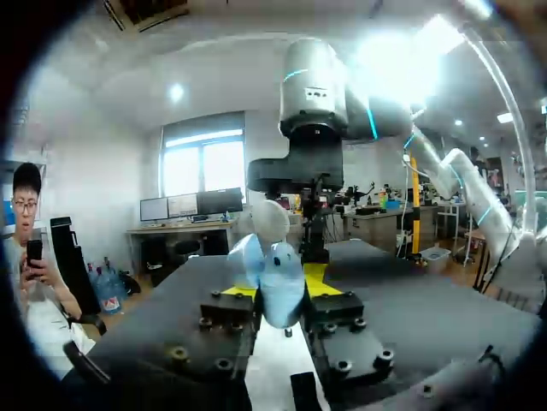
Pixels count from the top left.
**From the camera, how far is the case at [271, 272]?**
0.10 m

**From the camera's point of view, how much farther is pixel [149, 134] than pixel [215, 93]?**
0.39 m

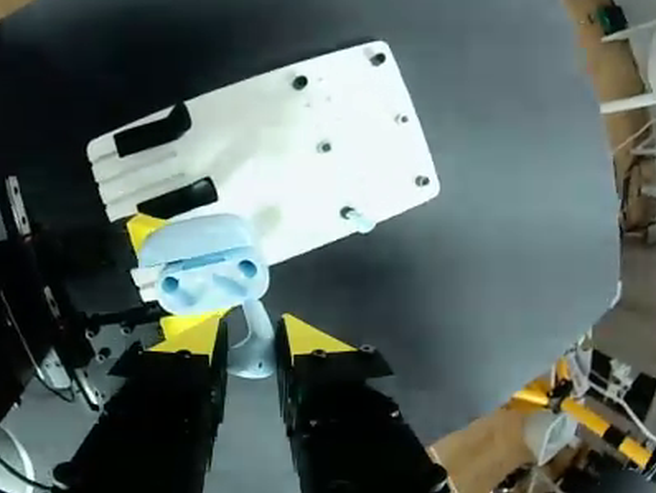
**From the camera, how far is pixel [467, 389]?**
0.40 m

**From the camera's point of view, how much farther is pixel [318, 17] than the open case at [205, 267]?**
0.14 m

